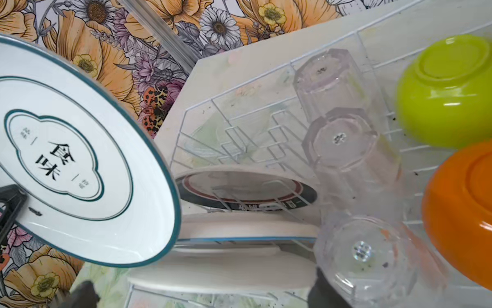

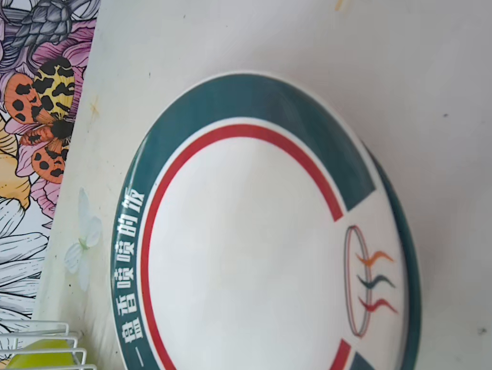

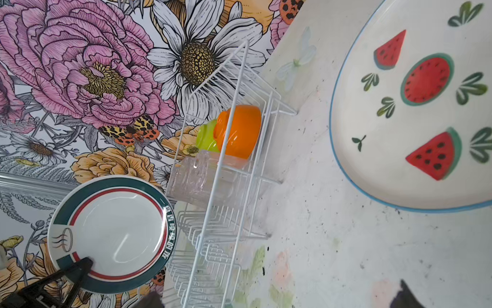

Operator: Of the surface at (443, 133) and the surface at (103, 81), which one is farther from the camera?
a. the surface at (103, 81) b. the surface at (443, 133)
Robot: a.
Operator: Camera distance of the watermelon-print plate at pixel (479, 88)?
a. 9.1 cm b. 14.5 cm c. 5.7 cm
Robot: b.
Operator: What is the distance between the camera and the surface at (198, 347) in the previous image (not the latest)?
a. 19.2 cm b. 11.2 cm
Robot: a.
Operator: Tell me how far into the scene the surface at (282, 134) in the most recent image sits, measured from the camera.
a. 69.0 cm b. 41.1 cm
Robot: b.
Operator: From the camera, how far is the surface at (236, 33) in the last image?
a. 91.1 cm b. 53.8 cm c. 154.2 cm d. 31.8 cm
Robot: b.
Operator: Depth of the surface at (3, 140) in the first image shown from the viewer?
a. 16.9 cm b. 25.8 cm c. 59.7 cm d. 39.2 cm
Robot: a.
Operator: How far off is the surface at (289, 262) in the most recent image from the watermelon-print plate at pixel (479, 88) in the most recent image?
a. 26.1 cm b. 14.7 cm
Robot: a.
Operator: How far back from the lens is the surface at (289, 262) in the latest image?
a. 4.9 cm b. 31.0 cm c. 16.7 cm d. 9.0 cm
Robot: b.
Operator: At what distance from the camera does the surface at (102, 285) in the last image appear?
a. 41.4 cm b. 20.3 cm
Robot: a.
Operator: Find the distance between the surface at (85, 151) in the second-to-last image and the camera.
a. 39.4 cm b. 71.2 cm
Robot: a.
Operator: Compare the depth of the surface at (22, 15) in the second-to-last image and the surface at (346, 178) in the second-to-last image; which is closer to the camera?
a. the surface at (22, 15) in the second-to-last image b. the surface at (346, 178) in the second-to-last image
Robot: b.
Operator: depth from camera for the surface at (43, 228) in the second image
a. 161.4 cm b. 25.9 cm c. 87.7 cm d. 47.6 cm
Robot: d.
